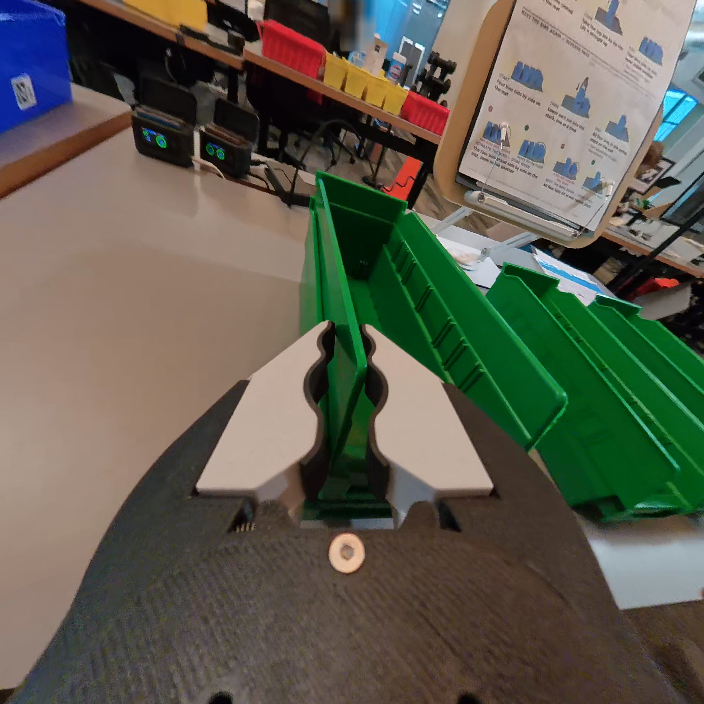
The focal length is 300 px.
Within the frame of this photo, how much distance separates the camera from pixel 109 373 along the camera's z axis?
22.4cm

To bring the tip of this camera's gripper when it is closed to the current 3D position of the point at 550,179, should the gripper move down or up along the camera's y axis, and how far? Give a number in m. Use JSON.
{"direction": "up", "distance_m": 0.249}

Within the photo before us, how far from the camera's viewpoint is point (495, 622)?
43 mm

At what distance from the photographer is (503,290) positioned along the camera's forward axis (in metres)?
0.396

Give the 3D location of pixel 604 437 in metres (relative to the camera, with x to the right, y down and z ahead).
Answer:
(0.225, 0.077, 0.264)

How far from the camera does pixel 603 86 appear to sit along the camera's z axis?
419mm

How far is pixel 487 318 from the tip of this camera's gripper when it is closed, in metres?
0.096

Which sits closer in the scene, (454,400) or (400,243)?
(454,400)

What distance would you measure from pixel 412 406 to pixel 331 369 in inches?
2.98

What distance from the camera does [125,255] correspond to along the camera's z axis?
1.014 ft

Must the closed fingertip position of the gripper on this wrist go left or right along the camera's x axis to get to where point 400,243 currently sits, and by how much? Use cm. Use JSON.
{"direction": "right", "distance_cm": 5.1}

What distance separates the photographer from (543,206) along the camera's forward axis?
0.465 metres

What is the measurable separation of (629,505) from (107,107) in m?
0.890

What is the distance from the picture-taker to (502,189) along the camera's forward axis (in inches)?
17.34

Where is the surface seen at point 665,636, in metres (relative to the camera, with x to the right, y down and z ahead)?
(1.050, 0.953, 0.990)

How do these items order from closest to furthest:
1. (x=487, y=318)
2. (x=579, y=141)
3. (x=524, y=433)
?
(x=524, y=433) < (x=487, y=318) < (x=579, y=141)

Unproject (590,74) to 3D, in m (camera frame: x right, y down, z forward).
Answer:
(0.331, -0.385, 0.410)

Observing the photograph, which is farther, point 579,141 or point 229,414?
point 579,141

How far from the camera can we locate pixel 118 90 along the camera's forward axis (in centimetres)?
147.4

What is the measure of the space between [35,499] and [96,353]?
0.107 m

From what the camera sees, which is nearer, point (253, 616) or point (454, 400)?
point (253, 616)

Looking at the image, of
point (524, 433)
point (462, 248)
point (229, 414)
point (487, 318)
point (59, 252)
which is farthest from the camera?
point (462, 248)

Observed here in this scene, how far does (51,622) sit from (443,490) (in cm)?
20.3

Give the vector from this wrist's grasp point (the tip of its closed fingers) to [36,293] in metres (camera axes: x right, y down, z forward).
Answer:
(-0.263, -0.035, 0.093)

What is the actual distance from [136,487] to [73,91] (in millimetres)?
775

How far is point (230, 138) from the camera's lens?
48.3cm
